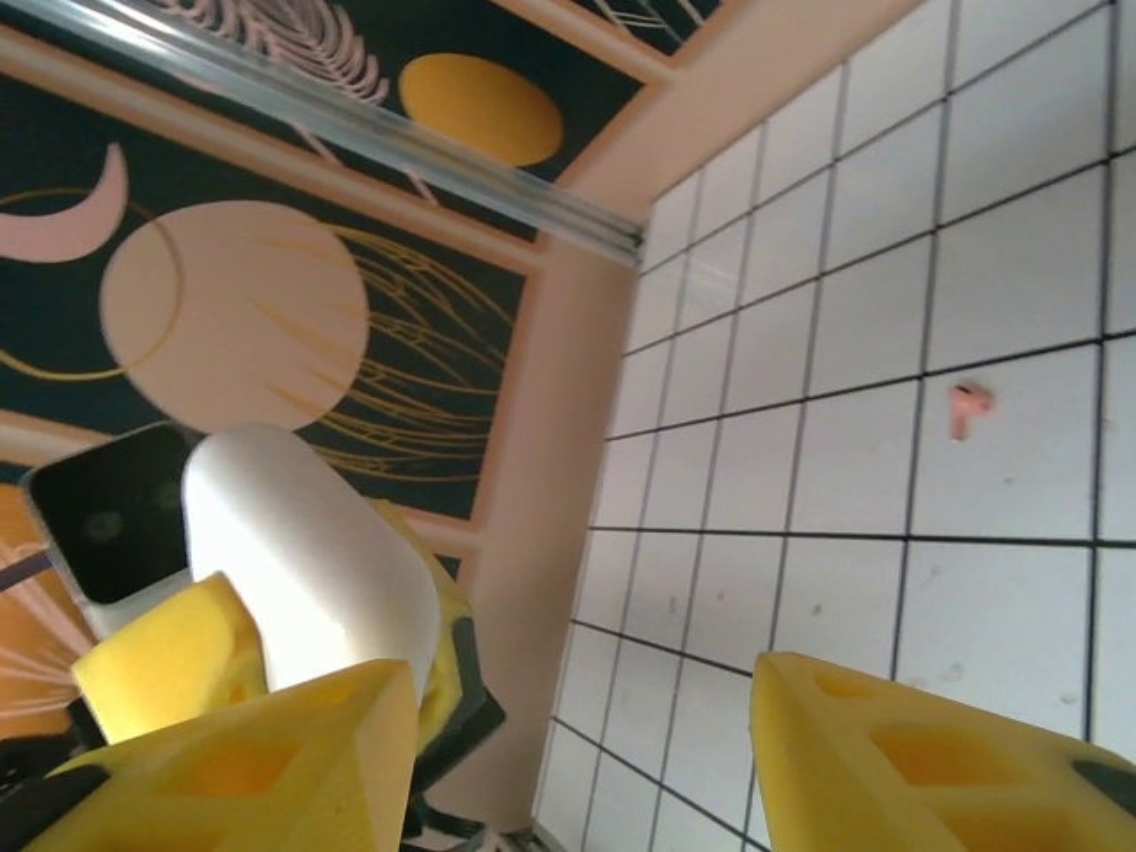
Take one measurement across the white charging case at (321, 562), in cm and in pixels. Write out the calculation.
Real span ≈ 2.8 cm
Opposite edges: (251, 612), (382, 520)
Span in pixels = sqrt((382 - 251)^2 + (612 - 520)^2) = 160 px
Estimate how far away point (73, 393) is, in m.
0.653
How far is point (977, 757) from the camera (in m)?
0.067
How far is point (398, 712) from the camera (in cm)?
8.6
